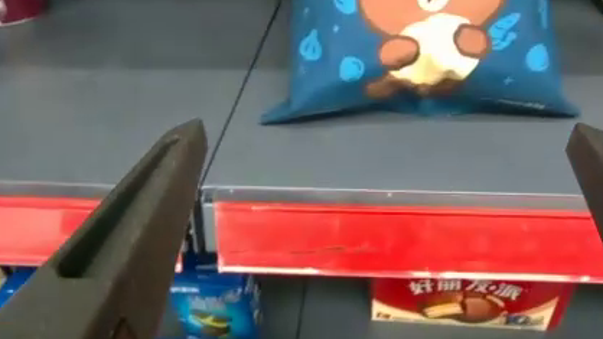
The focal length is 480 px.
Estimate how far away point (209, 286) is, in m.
0.530
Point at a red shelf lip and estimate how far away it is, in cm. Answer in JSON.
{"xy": [370, 240], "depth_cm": 25.4}
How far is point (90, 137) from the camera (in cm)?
29.2
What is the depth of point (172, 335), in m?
0.573
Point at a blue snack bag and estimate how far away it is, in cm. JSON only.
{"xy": [424, 38], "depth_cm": 24.1}
